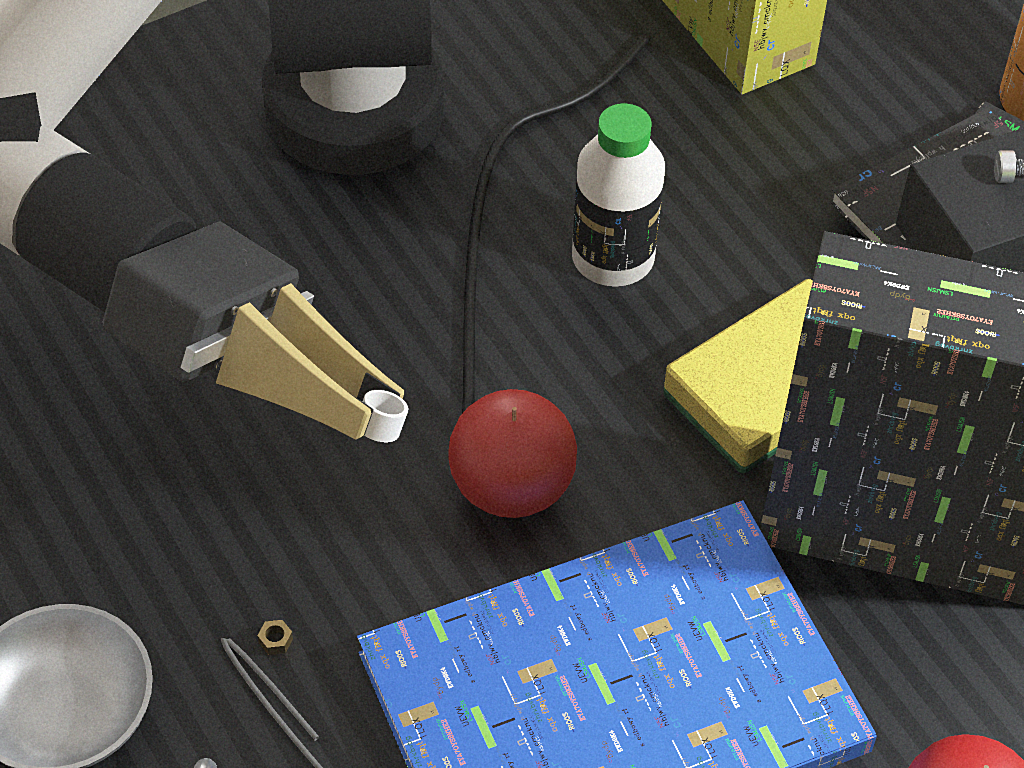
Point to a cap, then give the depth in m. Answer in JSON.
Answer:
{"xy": [385, 415], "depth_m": 1.109}

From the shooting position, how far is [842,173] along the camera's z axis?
4.564ft

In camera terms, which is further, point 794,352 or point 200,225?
point 200,225

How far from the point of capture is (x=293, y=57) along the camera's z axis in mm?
1309

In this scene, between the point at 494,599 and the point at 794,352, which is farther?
the point at 794,352

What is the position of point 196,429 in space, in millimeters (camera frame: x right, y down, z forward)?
(-182, 26, 1266)

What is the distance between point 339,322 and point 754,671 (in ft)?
1.101

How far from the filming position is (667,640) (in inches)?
46.03

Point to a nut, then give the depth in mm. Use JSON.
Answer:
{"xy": [272, 629], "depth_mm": 1184}

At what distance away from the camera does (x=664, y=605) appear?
3.877ft

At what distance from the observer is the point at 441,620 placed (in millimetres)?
1174

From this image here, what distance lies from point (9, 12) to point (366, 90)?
253mm

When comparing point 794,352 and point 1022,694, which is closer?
point 1022,694

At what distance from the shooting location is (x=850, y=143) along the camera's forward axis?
4.614ft

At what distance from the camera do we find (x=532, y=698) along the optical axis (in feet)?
3.764

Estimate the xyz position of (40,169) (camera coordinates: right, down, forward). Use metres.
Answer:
(-0.249, -0.113, 1.163)

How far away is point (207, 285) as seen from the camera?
1.129m

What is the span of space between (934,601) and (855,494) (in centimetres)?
9.0

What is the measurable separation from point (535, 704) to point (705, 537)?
0.459 feet
